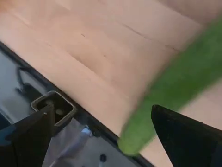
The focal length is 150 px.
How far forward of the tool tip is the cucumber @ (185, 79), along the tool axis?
approx. 2.1 cm
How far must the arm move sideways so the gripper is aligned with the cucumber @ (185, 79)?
6.8 cm to the right
